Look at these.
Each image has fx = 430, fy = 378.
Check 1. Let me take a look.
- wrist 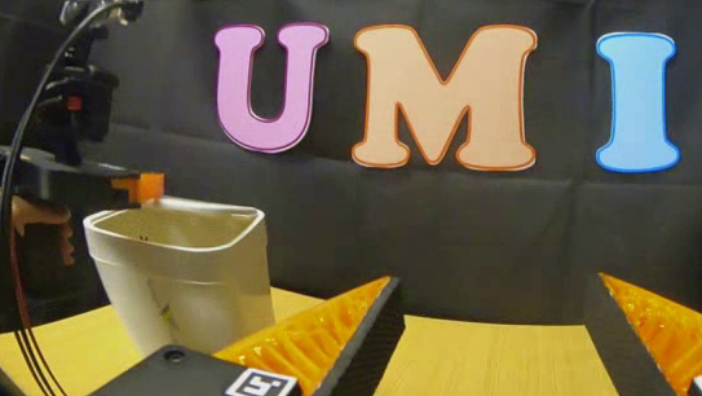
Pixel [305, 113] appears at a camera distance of 85 centimeters.
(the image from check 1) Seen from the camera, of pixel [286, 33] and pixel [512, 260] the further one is pixel [286, 33].
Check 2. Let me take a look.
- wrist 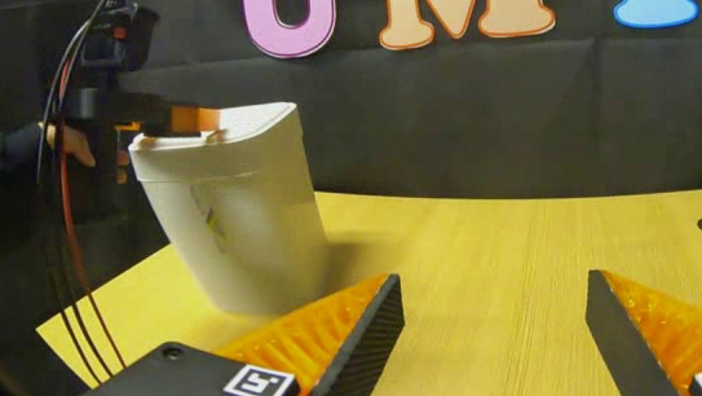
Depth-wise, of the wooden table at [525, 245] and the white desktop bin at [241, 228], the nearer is the white desktop bin.
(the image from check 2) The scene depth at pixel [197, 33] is 105 centimeters.
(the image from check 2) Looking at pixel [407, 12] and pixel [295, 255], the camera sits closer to pixel [295, 255].
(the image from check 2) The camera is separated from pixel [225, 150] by 44 centimeters.
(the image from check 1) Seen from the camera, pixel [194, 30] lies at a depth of 97 centimeters.
